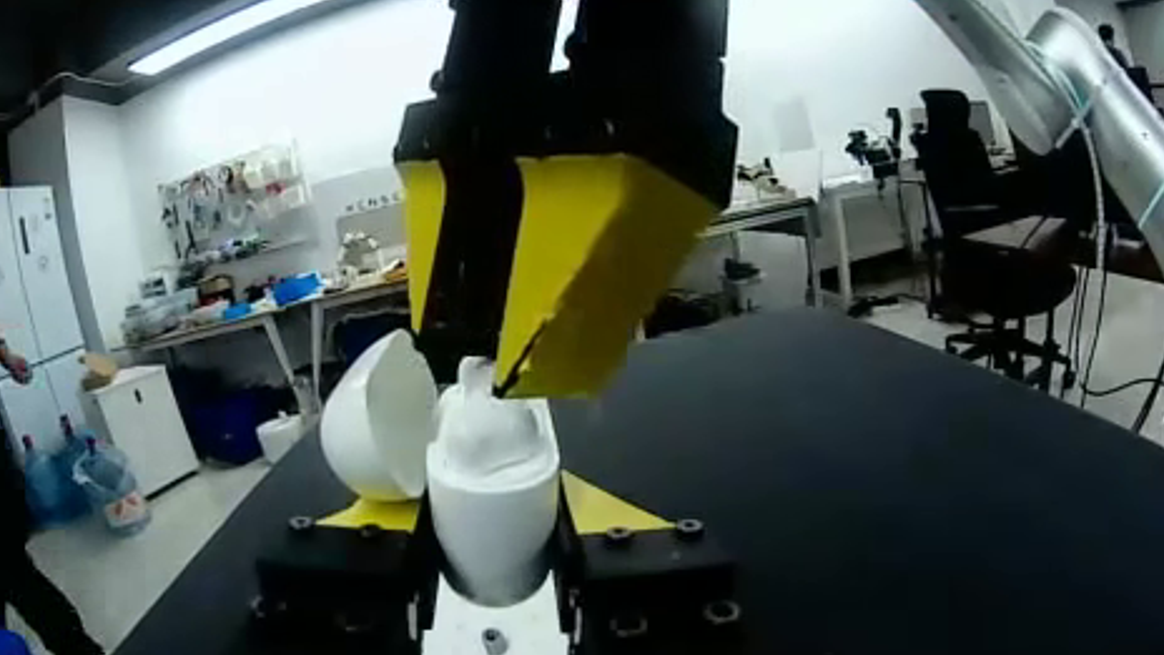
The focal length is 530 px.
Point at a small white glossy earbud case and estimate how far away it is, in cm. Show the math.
Pixel: (492, 500)
Opposite edges: (427, 481), (558, 481)
Apparent span = 558 − 427 = 131 px
Real span ≈ 2.2 cm
Depth = focal length × real span / apparent span = 530 × 2.2 / 131 = 8.9 cm
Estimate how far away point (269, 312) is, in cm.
259.2
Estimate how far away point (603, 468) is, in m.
0.39
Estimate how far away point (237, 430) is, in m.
2.46
